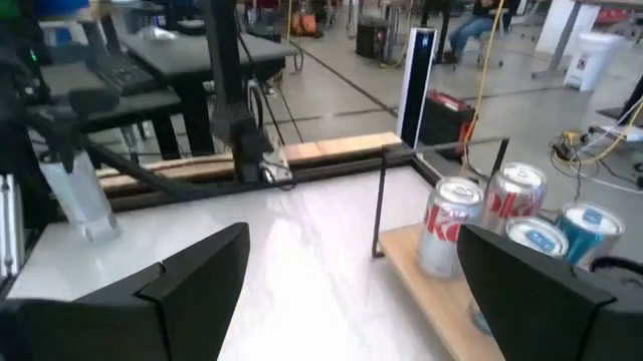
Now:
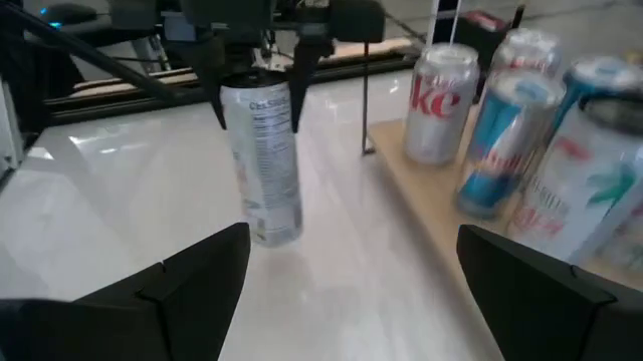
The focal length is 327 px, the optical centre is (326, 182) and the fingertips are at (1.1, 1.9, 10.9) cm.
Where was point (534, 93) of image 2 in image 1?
[543, 242]
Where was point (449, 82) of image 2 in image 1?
[463, 216]
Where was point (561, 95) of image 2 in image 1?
[564, 246]
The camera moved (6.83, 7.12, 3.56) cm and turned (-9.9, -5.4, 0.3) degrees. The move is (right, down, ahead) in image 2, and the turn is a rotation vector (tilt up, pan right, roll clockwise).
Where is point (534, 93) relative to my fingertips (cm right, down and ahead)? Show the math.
Same point in image 1: (543, 242)
Lens distortion: small
Corrected for the turn = (543, 242) rotated by (9.9, 5.4, -0.3) degrees = (586, 186)
Disparity in y = 186 - 93 = 93 px
Pixels from centre = 186 - 182 = 4 px
Depth = (focal length * move down - pixels from centre * move ahead) / disparity = (327 * 7.12 - 4 * 3.56) / 93 = (2328.24 - 14.24) / 93 = 2314 / 93 = 24.9 cm
Right of the camera ~ 16.1 cm
Down from the camera ~ -6.9 cm
Offset = (right, down, depth) - fingertips = (16.1, -6.9, 24.9) - (1.1, 1.9, 10.9) = (15.0, -8.8, 14.0) cm
Between the fingers? no
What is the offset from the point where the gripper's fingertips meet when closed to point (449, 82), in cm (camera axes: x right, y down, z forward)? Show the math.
Same point in image 1: (463, 216)
Lens distortion: small
Corrected for the turn = (463, 216) rotated by (9.9, 5.4, -0.3) degrees = (500, 159)
Disparity in y = 159 - 82 = 77 px
Pixels from centre = 159 - 182 = -23 px
Depth = (focal length * move down - pixels from centre * move ahead) / disparity = (327 * 7.12 - (-23) * 3.56) / 77 = (2328.24 - (-81.88)) / 77 = 2410.12 / 77 = 31.3 cm
Right of the camera = (x - centre x) * depth / focal length = (449 - 326) * 31.3 / 327 = 11.8 cm
Down from the camera = (y - centre y) * depth / focal length = (82 - 182) * 31.3 / 327 = -9.6 cm
Offset = (right, down, depth) - fingertips = (11.8, -9.6, 31.3) - (1.1, 1.9, 10.9) = (10.7, -11.5, 20.4) cm
Between the fingers? no
